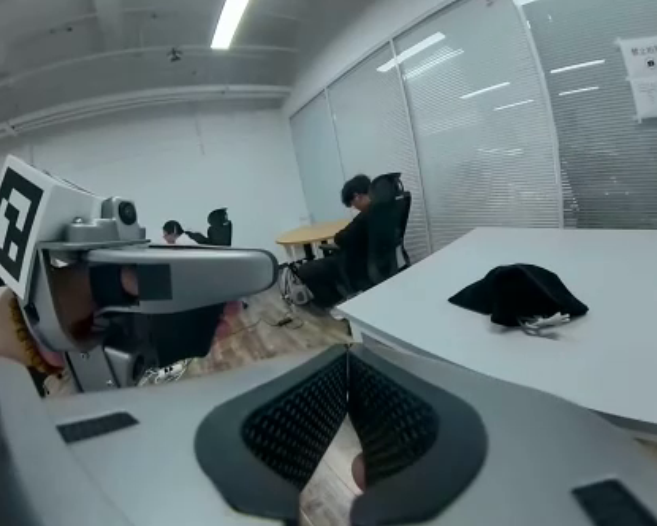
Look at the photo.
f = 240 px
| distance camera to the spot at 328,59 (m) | 2.202 |
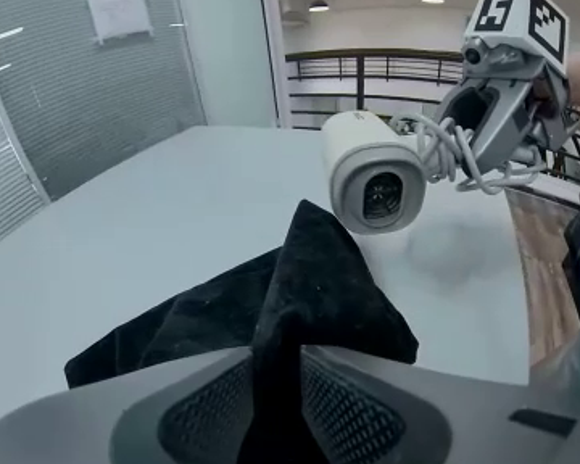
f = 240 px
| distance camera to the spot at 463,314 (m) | 0.200 |
